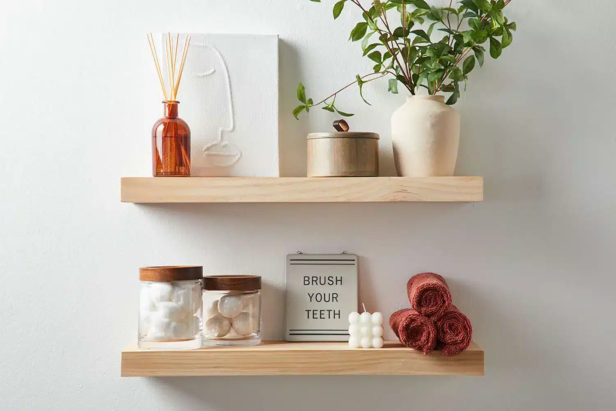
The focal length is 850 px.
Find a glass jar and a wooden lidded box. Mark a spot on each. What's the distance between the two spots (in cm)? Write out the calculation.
Glass jar: at (170, 307), depth ~ 140.5 cm
Wooden lidded box: at (343, 154), depth ~ 142.7 cm
Gap in the image plane ~ 38.3 cm
Depth gap = 142.7 - 140.5 = 2.2 cm
Total distance = sqrt(gap in the image plane**2 + depth gap**2) = sqrt(38.3**2 + 2.2**2) = 38.4 cm
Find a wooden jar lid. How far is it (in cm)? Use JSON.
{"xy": [343, 135], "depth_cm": 142.4}
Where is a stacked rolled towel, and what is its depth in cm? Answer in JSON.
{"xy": [432, 318], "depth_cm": 140.6}
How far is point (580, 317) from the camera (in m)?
1.56
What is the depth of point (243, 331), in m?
1.45
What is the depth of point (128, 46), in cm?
153.7
